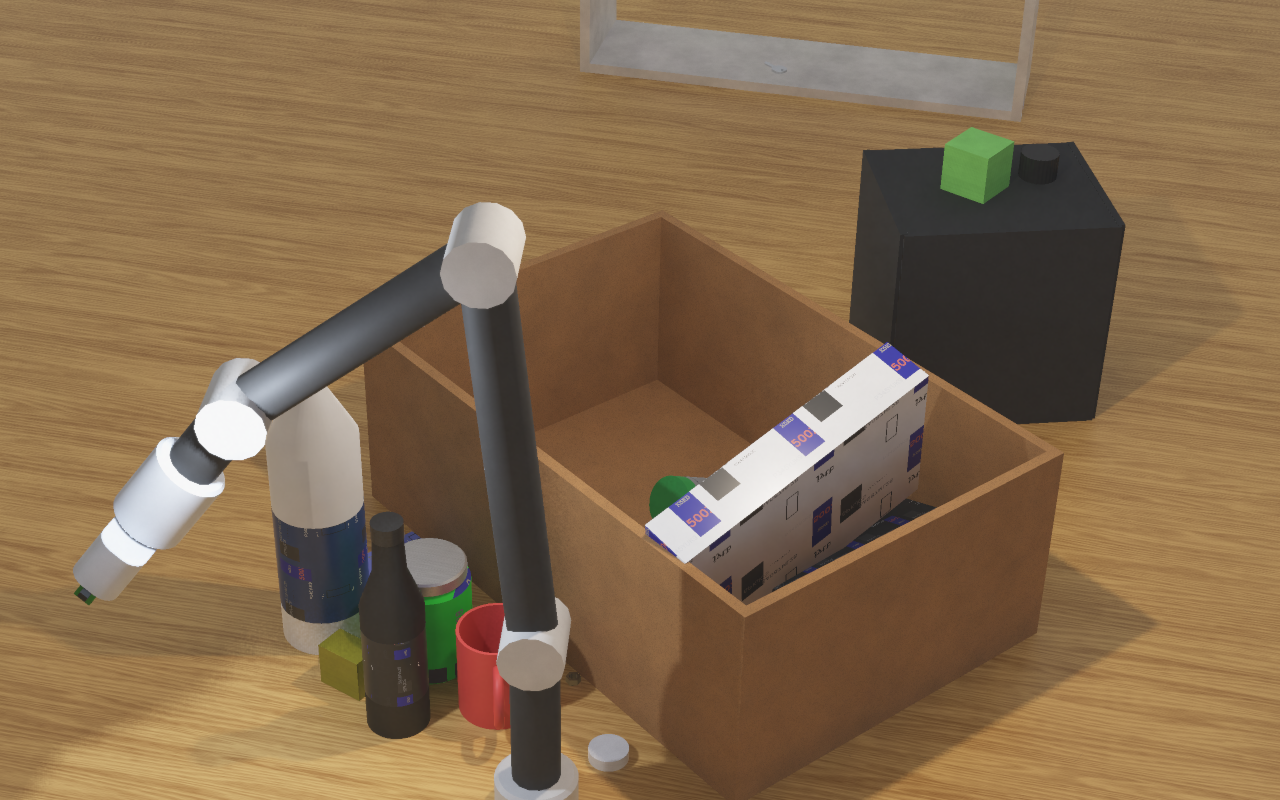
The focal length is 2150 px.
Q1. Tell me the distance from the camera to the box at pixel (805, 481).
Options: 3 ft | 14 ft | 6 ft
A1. 6 ft

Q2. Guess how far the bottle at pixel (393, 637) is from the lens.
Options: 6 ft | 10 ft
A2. 6 ft

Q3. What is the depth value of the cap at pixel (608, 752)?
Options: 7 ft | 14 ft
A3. 7 ft

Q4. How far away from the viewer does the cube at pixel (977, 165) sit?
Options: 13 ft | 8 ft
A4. 8 ft

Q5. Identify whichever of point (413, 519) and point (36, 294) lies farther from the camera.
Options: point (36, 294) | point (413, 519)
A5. point (36, 294)

